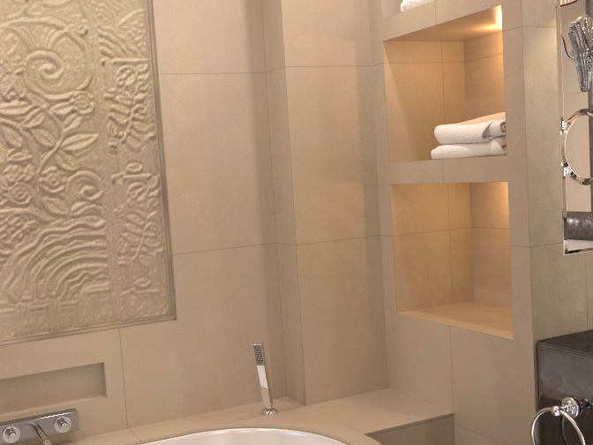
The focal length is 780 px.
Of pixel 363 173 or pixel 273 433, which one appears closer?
pixel 273 433

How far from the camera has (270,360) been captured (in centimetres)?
299

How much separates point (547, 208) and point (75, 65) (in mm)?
1592

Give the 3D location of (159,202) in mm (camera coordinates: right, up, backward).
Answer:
(-492, 71, -2782)

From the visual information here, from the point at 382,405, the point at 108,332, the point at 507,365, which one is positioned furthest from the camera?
the point at 382,405

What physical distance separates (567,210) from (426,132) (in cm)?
74

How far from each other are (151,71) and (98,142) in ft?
1.06

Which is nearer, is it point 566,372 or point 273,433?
point 566,372

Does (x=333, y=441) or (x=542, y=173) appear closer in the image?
(x=542, y=173)

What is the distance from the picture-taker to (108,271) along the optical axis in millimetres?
2701

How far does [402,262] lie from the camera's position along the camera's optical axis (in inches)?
118

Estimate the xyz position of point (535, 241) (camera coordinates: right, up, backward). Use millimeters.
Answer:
(705, -57, -2376)

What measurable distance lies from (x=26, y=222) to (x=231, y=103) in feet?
2.81

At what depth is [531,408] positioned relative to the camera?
7.92 feet

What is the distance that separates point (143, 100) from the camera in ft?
9.00

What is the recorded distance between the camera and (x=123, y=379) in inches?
107

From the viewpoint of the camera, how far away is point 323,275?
2916mm

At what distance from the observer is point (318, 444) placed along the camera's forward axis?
8.53 feet

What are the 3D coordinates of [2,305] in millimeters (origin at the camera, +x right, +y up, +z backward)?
(-976, -276, -2529)

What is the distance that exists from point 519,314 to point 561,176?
44 cm

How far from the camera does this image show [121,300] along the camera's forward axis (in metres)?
2.73

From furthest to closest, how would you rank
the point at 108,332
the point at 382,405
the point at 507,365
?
1. the point at 382,405
2. the point at 108,332
3. the point at 507,365

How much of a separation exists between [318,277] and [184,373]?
60cm
